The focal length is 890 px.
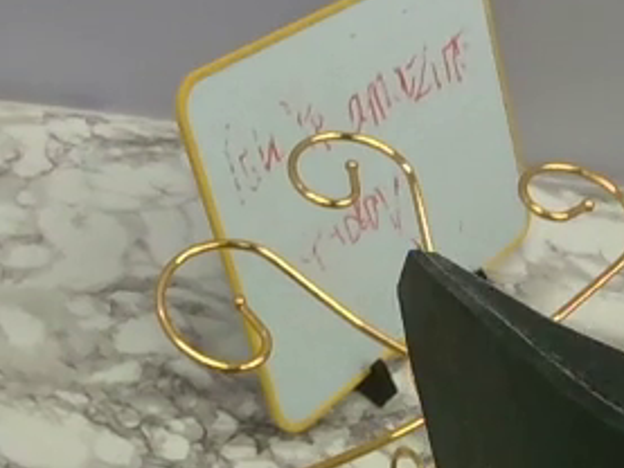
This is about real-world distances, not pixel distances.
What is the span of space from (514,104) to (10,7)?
497mm

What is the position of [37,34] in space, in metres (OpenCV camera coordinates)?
(-0.258, -0.187, 0.794)

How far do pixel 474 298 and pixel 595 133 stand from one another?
86.2 cm

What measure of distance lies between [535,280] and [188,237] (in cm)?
32.6

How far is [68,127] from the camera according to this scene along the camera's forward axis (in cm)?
84.3

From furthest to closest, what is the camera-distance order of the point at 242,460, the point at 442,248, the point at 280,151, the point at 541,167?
the point at 541,167 > the point at 442,248 > the point at 242,460 > the point at 280,151

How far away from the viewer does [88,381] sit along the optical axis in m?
0.670

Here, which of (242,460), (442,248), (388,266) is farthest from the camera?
(442,248)

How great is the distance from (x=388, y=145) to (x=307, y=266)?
0.124 m

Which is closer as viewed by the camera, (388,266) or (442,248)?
(388,266)

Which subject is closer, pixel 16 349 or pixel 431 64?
pixel 16 349

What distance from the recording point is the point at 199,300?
0.747 m

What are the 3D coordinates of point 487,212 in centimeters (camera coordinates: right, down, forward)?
(15.3, -2.0, 81.3)

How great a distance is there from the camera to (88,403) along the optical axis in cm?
65.7

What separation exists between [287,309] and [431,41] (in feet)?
0.840

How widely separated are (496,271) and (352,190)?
0.237 meters

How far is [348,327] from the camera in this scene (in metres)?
0.705

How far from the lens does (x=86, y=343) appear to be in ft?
2.269

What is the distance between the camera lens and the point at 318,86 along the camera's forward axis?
2.114ft

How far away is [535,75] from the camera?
0.872 meters

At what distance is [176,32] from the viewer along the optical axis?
804mm

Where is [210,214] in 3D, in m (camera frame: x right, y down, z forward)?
(-0.068, -0.013, 0.586)

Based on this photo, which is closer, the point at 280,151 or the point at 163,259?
the point at 280,151
